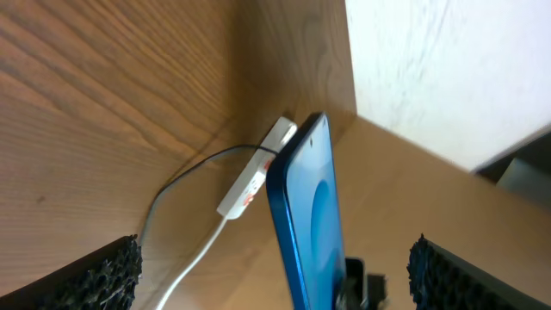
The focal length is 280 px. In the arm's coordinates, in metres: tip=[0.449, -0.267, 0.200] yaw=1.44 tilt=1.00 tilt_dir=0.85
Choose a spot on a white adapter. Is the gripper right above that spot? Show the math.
White adapter: pixel (239, 196)
Where the gripper would land: (8, 40)
Error right in the picture ≈ 0.117 m
Error up in the picture ≈ -0.341 m
Picture right, in the arm's axes = (cos(yaw), sin(yaw)) = (cos(1.44), sin(1.44)) = (0.130, 0.991)
Picture up, in the arm's axes = (-sin(yaw), cos(yaw)) = (-0.991, 0.130)
Move = error right · picture right + error up · picture up = 0.117 · (0.130, 0.991) + (-0.341) · (-0.991, 0.130) = (0.353, 0.072) m
Goal = tip + move = (0.449, -0.267) + (0.353, 0.072) = (0.802, -0.195) m
Distance to move = √(0.353² + 0.072²) = 0.360 m
Lined up (within 0.02 m)? 0.360 ≥ 0.02, so no
